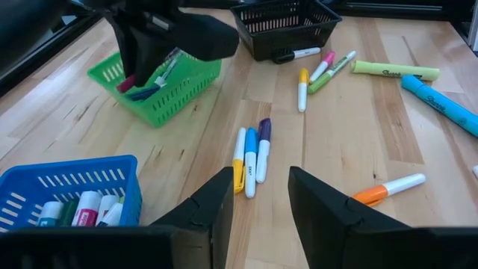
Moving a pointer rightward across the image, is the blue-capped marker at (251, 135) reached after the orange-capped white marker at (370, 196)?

no

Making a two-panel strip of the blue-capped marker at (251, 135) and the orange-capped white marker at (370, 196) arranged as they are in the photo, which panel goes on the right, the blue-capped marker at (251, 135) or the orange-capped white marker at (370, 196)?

the orange-capped white marker

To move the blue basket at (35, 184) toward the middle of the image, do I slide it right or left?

right

